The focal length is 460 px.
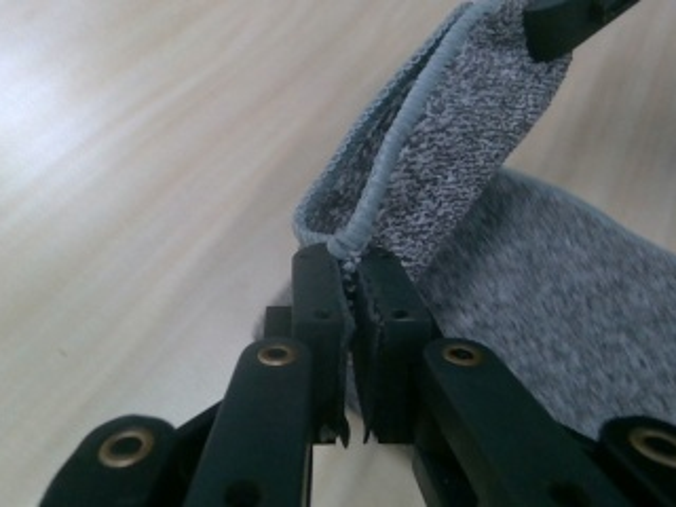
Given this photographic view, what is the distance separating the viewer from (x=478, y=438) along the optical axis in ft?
0.180

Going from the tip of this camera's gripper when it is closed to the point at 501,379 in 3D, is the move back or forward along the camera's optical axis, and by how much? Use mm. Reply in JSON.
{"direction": "back", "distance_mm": 48}

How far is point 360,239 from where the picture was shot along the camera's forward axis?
10.5 centimetres

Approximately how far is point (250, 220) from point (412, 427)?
0.147 metres

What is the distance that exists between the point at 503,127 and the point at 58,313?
0.179 meters

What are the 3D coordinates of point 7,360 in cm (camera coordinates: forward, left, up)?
(16.0, 12.4, -4.0)

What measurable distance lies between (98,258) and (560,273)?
197 mm

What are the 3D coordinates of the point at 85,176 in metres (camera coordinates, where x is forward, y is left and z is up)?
(0.211, 0.122, 0.037)

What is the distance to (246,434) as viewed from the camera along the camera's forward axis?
2.15 inches

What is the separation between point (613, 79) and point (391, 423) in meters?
0.307

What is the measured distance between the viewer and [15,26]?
267 mm

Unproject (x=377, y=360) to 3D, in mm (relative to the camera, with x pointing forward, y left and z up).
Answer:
(77, -6, -18)

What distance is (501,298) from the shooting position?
0.638ft

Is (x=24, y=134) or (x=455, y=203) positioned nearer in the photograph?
(x=455, y=203)

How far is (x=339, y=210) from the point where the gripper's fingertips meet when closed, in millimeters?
28

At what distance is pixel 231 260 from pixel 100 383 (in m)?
0.070

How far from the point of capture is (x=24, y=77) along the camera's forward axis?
24.4 centimetres

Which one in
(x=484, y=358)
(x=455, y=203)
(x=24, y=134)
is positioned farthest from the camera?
(x=24, y=134)

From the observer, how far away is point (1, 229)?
19.0cm

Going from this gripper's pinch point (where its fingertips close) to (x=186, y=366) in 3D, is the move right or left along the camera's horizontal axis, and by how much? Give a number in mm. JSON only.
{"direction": "left", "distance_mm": 56}

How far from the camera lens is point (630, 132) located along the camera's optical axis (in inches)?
10.76

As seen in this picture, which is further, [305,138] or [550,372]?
[305,138]

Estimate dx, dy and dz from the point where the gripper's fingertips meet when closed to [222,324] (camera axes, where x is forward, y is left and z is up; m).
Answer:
(0.066, 0.045, -0.021)

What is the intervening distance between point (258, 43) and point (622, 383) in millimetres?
259

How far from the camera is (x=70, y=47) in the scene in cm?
26.2

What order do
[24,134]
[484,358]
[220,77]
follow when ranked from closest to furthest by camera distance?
[484,358], [24,134], [220,77]

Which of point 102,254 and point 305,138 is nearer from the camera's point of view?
point 102,254
